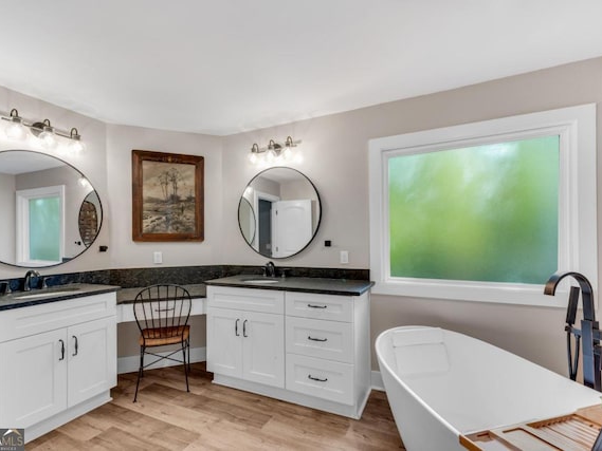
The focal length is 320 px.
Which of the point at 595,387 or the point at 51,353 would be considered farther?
the point at 51,353

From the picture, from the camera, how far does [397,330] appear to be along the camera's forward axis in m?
2.33

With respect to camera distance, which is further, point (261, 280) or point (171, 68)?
point (261, 280)

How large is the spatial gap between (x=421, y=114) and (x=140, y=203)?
9.17 ft

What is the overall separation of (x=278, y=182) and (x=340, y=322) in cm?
155

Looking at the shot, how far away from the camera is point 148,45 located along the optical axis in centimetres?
190

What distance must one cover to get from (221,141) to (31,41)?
185cm

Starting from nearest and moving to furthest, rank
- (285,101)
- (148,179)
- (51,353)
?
1. (51,353)
2. (285,101)
3. (148,179)

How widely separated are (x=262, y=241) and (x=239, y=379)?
1312mm

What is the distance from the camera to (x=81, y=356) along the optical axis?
2341mm

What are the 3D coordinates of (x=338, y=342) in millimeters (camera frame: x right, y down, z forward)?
(272, 872, 2353)

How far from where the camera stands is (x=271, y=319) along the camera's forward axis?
2.59 meters

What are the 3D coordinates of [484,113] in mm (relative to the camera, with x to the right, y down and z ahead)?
(1392, -855, 2438)

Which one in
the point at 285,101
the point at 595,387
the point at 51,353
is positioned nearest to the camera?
the point at 595,387

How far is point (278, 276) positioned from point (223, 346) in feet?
2.74

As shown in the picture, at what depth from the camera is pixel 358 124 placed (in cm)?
288

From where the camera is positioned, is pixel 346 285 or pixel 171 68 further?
pixel 346 285

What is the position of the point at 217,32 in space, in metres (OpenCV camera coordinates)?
(-0.48, -1.10, 1.79)

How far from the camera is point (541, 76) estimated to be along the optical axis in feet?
7.45

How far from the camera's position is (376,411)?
2420 millimetres

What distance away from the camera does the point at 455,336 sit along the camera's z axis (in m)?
2.28

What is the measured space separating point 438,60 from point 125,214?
3056 millimetres

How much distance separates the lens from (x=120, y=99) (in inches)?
104
